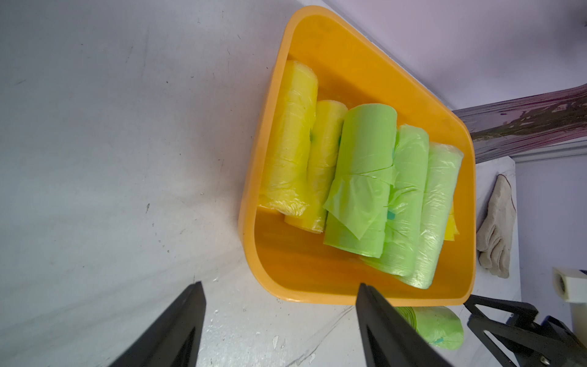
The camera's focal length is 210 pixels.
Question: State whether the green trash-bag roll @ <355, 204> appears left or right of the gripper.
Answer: right

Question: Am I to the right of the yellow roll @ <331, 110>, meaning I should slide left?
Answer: no

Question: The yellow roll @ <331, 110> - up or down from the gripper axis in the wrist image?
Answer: up

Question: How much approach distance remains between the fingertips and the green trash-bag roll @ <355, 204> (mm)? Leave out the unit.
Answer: 79

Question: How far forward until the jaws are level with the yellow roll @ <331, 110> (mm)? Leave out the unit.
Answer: 164

